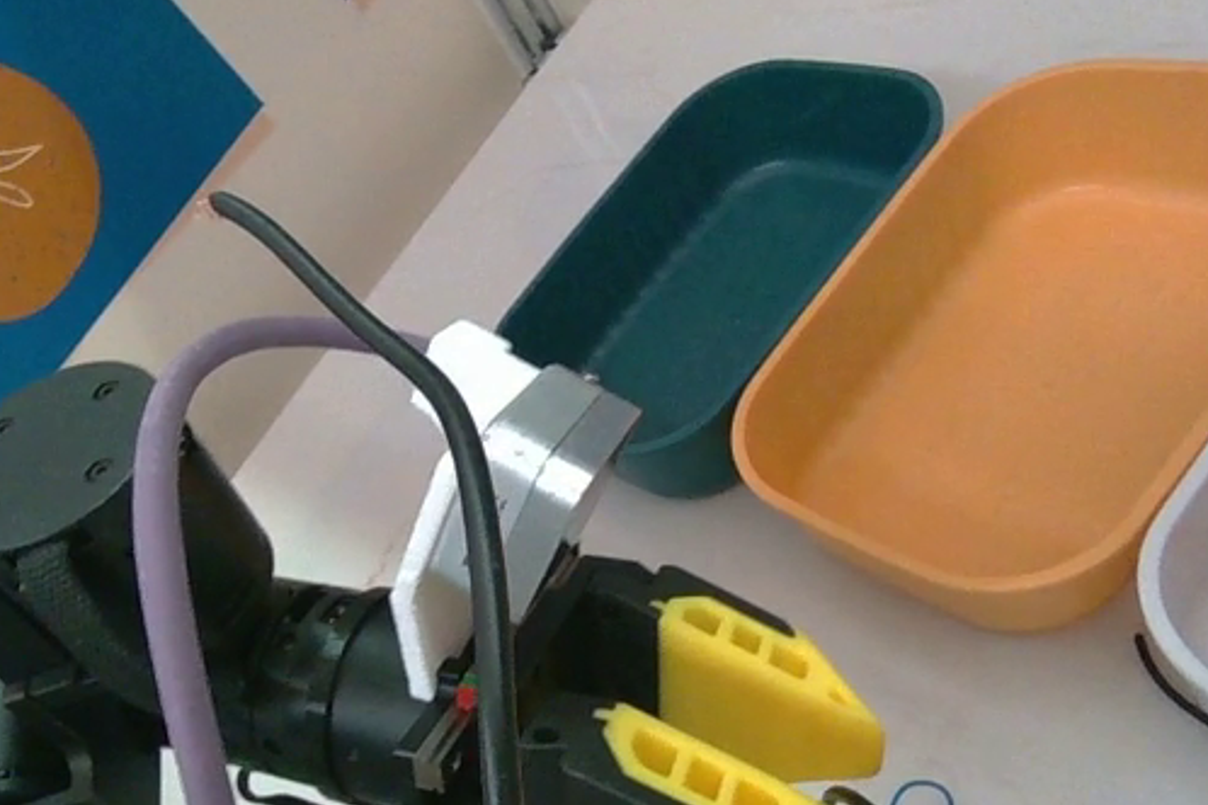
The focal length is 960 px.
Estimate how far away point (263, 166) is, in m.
0.73
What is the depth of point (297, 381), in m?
0.80
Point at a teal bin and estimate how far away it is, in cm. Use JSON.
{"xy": [677, 284], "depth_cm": 56.6}
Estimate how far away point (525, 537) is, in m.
0.19
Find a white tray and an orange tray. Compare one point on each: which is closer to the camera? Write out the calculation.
White tray: at (1199, 561), depth ≈ 32.8 cm
Orange tray: at (983, 406), depth ≈ 42.4 cm
Comparison: 32.8 < 42.4
Answer: white tray
